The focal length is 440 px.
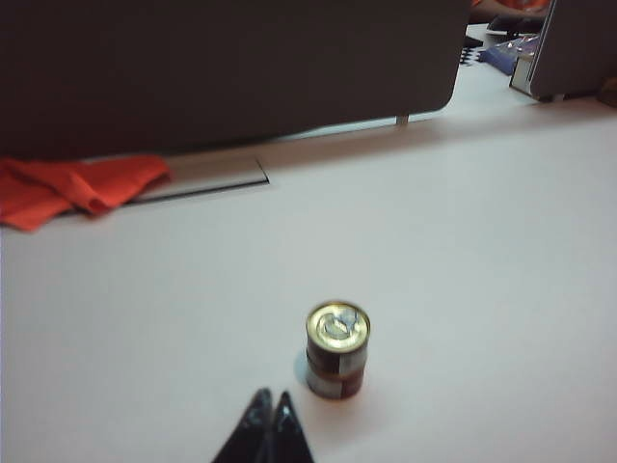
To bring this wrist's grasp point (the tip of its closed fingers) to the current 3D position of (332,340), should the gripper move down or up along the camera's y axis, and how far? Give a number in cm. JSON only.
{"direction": "down", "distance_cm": 5.0}

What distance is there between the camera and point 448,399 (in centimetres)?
39.5

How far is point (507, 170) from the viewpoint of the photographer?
2.401 ft

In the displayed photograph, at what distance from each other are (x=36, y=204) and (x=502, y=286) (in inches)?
24.62

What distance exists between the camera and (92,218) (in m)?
0.605

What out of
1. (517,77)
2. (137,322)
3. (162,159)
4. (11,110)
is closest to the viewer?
(137,322)

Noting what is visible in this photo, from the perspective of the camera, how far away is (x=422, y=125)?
86.7 cm

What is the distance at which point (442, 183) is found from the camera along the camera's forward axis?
69.4 cm

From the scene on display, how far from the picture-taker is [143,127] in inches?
27.62

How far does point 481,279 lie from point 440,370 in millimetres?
149

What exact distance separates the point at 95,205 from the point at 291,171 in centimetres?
29.2

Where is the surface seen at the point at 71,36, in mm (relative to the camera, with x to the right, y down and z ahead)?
(-328, -264, 589)

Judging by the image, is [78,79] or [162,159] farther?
[162,159]

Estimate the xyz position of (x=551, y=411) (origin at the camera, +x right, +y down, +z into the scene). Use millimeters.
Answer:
(207, 158, 388)

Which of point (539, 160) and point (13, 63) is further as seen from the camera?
point (539, 160)

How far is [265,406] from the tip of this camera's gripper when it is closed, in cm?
31.4

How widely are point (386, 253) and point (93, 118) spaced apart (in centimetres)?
48.3

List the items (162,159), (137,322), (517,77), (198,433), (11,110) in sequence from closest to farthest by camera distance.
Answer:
1. (198,433)
2. (137,322)
3. (11,110)
4. (162,159)
5. (517,77)

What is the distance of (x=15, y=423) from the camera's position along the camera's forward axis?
368 millimetres

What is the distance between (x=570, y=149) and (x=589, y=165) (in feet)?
0.195

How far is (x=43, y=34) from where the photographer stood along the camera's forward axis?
576 millimetres

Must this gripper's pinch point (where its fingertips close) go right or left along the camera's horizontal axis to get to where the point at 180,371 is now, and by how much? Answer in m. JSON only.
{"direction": "left", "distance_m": 0.118}

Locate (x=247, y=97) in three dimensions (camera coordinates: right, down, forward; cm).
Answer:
(-11.5, -22.4, 72.9)

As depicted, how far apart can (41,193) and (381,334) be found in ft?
1.703

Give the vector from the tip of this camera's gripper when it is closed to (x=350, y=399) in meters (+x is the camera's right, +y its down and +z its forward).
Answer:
(0.039, 0.111, 0.297)

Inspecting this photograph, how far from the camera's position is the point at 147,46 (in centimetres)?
62.9

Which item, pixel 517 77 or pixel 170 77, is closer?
pixel 170 77
